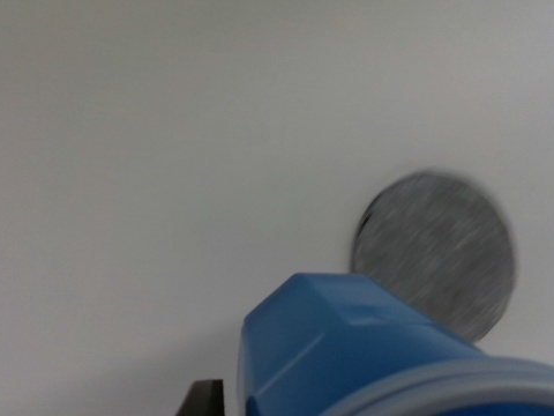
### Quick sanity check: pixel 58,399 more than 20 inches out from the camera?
no

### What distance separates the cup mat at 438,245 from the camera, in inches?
10.6

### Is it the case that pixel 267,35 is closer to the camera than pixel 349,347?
no

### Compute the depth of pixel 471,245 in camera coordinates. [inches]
10.7

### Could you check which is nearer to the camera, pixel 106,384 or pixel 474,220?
pixel 106,384

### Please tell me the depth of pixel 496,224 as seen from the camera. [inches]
10.9

